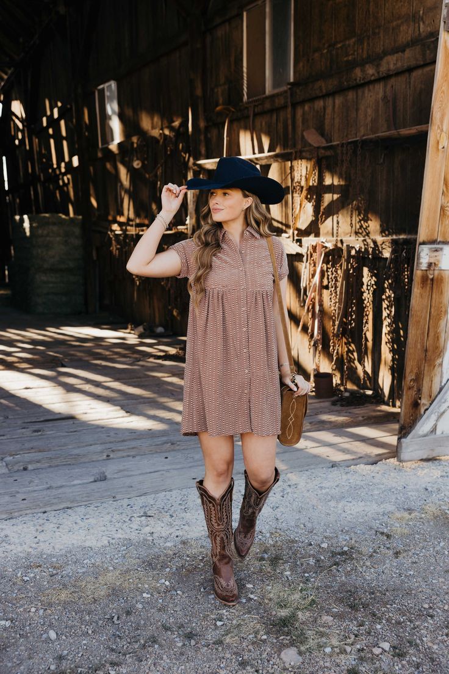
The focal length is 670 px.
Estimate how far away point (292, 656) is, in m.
2.45
